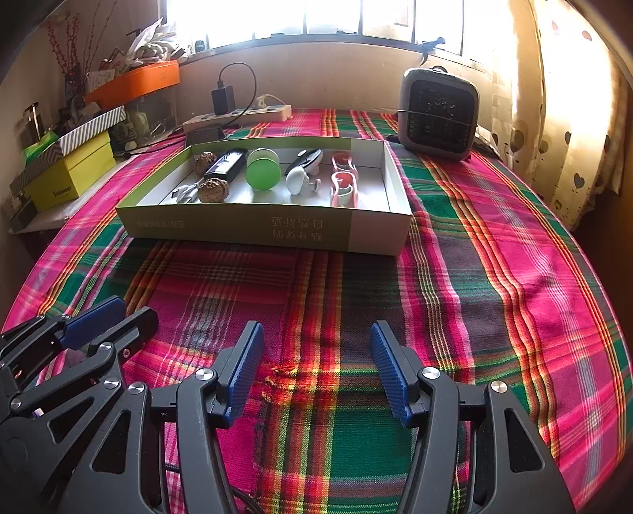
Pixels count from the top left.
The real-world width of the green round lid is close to 3.3 centimetres.
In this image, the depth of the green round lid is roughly 21.1 centimetres.
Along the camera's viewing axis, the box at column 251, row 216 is 15.1 centimetres out.
